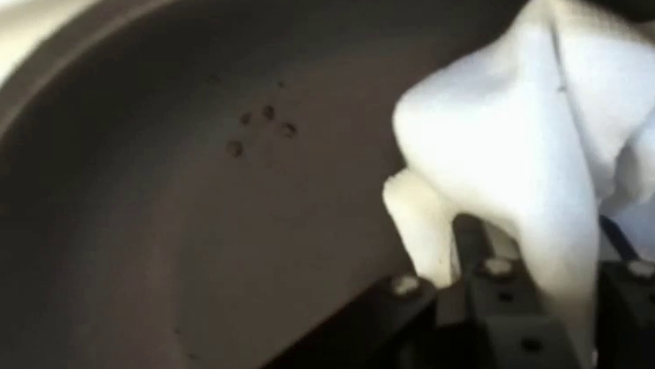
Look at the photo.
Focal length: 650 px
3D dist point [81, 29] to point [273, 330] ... 12.4 cm
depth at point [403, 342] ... 11.1 cm
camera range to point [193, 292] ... 23.6 cm
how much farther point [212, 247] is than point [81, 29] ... 6.7 cm
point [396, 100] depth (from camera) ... 17.4 cm
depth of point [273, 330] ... 23.6 cm
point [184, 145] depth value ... 20.0 cm
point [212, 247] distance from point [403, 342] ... 12.4 cm
